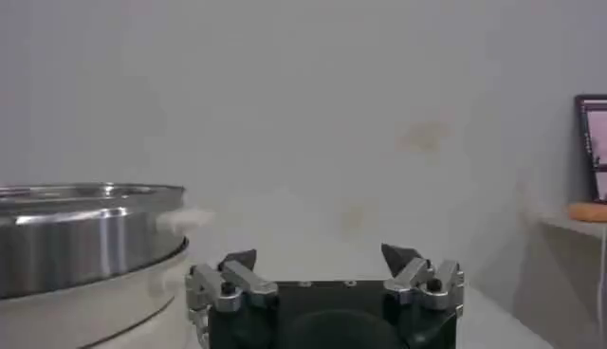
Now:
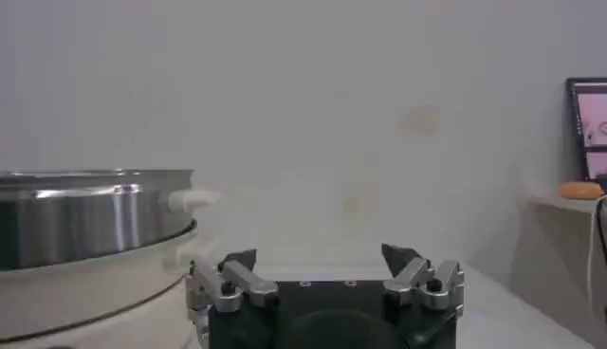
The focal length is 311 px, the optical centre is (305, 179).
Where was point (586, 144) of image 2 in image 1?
[595, 164]
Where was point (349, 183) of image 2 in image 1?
[350, 199]
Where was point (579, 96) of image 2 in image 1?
[589, 113]
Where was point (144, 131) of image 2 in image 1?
[143, 142]
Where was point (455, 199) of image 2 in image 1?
[459, 217]
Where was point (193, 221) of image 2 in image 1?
[184, 240]
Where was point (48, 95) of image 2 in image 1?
[49, 105]
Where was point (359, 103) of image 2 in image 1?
[362, 118]
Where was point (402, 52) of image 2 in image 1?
[406, 67]
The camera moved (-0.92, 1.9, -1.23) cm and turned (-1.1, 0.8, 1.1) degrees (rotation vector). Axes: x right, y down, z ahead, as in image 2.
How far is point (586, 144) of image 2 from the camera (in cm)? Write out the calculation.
Match in image 1: (595, 164)
Lens distortion: small
With the camera's turn undone = (595, 164) rotated by (1.1, -0.8, -1.1) degrees = (587, 153)
Parallax in y = 153 − 144 = 9 px, too small to triangulate
Depth by eye ≈ 62.6 cm
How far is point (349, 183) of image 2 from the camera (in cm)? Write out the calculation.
Match in image 1: (350, 199)
Lens distortion: small
With the camera's turn undone = (350, 199) rotated by (1.1, -0.8, -1.1) degrees = (346, 192)
Parallax in y = 192 − 183 = 9 px, too small to triangulate
Depth by eye ≈ 66.9 cm
